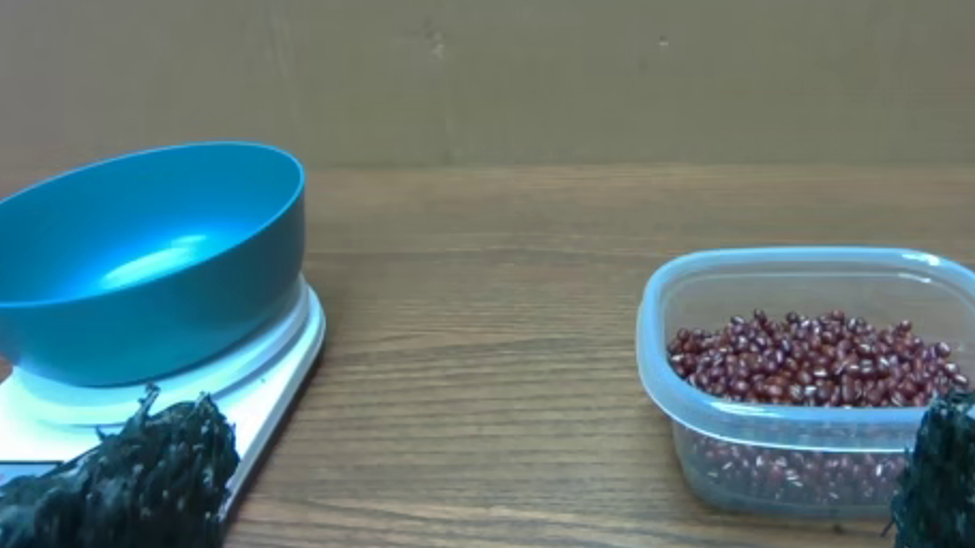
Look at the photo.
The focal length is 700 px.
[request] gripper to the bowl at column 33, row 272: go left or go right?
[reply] Left.
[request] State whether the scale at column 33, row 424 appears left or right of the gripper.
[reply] Left.
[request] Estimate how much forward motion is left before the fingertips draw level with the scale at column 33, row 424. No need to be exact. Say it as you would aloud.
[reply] One hundred seventy-seven millimetres.
